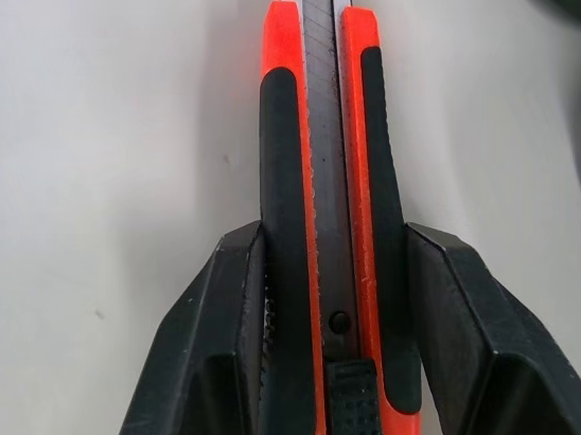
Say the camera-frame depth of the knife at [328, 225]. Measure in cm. Roughly 9.6 cm.
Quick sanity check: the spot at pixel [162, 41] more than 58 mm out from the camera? Yes
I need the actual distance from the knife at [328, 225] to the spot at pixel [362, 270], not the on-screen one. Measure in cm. 1.3 cm or so.
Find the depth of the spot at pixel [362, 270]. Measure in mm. Its depth is about 91 mm.
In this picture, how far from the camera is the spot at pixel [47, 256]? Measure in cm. I'd estimate 9.6 cm.
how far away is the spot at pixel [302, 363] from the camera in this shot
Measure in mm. The depth is 82 mm.
